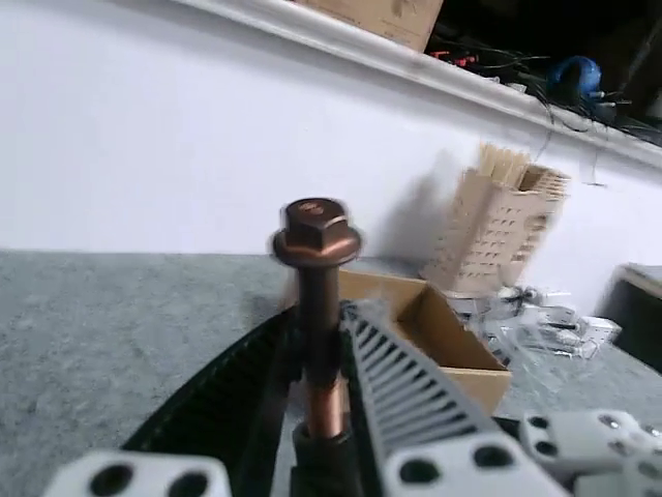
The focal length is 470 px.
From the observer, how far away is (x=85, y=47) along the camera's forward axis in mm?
378

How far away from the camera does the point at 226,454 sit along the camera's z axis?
8.3cm

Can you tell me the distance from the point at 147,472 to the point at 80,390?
0.809 feet

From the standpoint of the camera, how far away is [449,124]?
66.8 centimetres

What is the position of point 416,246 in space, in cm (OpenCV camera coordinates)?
(13.5, -0.3, 73.3)

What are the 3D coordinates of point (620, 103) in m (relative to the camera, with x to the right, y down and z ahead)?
(0.677, -0.340, 1.092)

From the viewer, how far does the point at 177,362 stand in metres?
0.331

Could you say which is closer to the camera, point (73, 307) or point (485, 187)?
point (73, 307)

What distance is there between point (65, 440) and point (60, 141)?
0.258 metres

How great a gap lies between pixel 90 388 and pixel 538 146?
768 mm

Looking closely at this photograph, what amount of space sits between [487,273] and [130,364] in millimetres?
553

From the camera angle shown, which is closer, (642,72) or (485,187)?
(485,187)

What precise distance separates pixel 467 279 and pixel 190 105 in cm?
45.6

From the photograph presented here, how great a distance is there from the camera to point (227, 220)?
1.701 feet

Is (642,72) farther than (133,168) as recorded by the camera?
Yes

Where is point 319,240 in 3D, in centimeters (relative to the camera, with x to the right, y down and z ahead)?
(-0.3, -0.2, 10.7)

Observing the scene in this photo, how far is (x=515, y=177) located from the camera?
71.5 cm

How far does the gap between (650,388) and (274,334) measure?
0.577 metres

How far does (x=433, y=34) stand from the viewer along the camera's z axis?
76.9 cm

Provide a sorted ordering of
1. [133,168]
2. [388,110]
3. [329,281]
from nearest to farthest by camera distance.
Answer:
1. [329,281]
2. [133,168]
3. [388,110]

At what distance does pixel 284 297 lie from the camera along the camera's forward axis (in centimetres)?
45.5

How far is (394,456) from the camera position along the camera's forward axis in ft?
0.252

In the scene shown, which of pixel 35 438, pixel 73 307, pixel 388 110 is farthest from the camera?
pixel 388 110
